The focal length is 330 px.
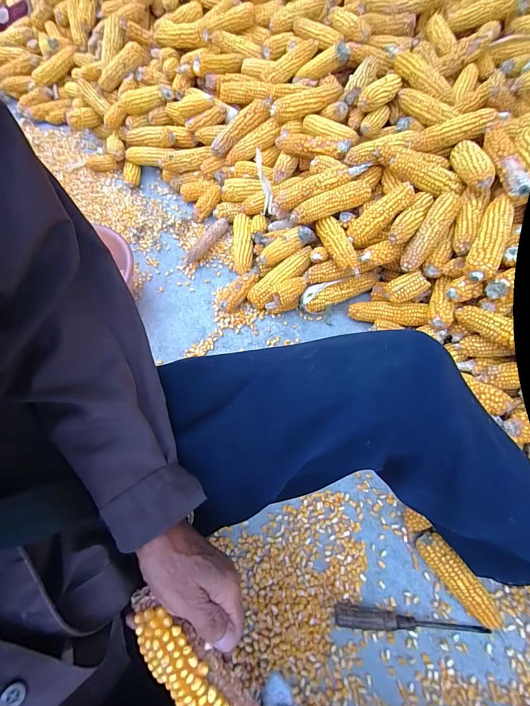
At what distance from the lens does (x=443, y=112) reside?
2.432ft

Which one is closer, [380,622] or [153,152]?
[380,622]

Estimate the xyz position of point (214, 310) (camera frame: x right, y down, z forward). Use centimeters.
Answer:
(-11.8, -10.0, 76.7)

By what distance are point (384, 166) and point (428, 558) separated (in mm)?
784

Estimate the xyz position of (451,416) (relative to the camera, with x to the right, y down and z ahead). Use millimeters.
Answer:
(162, 55, 286)

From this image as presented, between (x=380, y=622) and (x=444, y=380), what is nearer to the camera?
(x=444, y=380)

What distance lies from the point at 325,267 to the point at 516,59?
0.754 m

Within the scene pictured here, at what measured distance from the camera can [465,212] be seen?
654 mm

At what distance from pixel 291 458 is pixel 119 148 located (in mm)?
1049

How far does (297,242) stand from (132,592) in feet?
2.157

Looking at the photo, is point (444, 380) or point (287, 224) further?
point (287, 224)

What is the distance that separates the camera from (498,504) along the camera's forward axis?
34.1 centimetres

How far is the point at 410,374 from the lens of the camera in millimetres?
278

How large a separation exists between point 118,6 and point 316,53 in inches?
25.04

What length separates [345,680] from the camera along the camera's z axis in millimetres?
477

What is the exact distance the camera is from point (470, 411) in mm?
301

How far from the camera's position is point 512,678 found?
466 millimetres

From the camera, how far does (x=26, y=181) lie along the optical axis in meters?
0.182

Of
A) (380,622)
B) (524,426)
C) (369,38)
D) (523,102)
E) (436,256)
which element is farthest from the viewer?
(369,38)

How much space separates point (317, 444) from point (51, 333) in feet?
0.757

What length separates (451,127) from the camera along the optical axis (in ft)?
2.293

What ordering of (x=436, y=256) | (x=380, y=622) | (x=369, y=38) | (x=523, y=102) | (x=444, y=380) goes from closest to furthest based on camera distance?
(x=444, y=380) → (x=380, y=622) → (x=436, y=256) → (x=523, y=102) → (x=369, y=38)

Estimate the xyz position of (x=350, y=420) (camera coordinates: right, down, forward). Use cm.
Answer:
(7.4, 5.8, 28.5)
